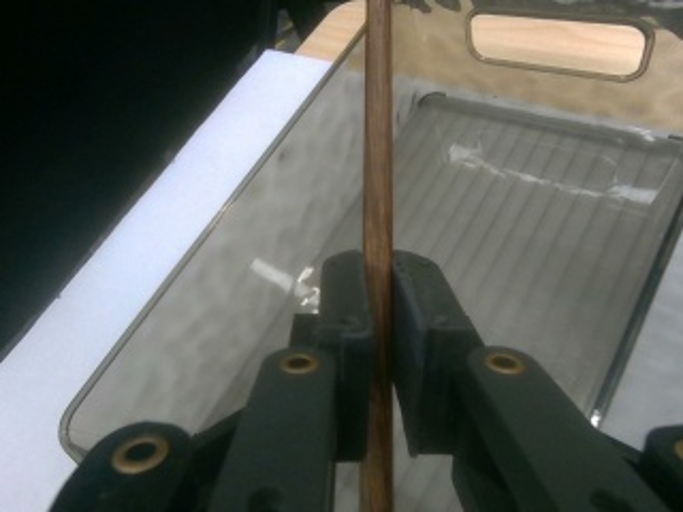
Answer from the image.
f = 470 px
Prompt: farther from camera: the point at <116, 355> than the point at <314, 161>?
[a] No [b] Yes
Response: a

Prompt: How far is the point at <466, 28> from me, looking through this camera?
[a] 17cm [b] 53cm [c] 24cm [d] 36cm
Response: c

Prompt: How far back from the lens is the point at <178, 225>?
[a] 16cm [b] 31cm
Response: b

